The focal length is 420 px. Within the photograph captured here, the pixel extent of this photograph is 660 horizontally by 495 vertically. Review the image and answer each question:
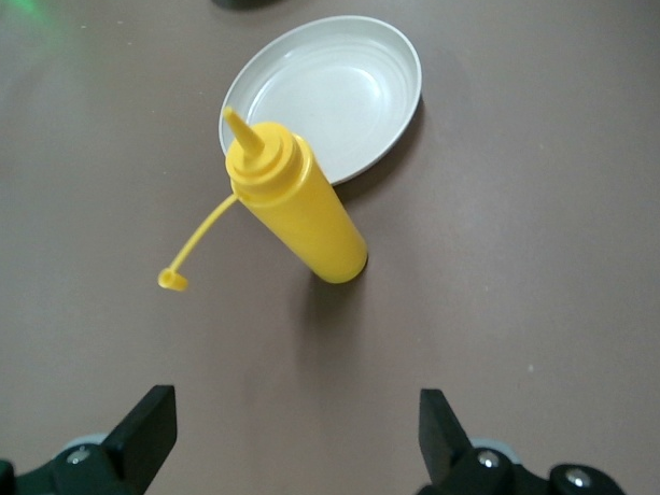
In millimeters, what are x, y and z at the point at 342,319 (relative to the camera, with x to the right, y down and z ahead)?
(10, 55, 320)

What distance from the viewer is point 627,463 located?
9.28 inches

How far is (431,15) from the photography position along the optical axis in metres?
0.415

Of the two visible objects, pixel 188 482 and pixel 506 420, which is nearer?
pixel 506 420

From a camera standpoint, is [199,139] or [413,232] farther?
[199,139]

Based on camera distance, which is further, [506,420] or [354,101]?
[354,101]

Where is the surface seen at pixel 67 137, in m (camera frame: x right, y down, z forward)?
(-0.335, -0.141, 0.526)

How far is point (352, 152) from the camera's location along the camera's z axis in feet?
1.195

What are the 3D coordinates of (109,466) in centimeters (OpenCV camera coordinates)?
(-5.6, 5.5, 10.4)

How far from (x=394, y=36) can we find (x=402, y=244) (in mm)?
200

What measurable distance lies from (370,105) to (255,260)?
17.6 cm

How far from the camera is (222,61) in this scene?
1.602 feet

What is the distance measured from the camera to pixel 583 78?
1.103 ft

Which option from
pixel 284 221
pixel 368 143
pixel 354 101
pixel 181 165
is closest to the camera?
pixel 284 221

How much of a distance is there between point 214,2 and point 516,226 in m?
0.482

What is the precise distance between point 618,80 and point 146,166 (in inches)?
17.83

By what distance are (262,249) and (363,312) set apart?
11.1 centimetres

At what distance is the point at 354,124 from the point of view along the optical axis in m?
0.380

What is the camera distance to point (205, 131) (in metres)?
0.451

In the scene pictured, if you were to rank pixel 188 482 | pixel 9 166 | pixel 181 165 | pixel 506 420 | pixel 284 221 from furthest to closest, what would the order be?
pixel 9 166 → pixel 181 165 → pixel 188 482 → pixel 506 420 → pixel 284 221

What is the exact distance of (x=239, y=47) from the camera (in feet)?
1.601

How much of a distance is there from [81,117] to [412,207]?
45.5cm

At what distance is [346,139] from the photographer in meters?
0.376
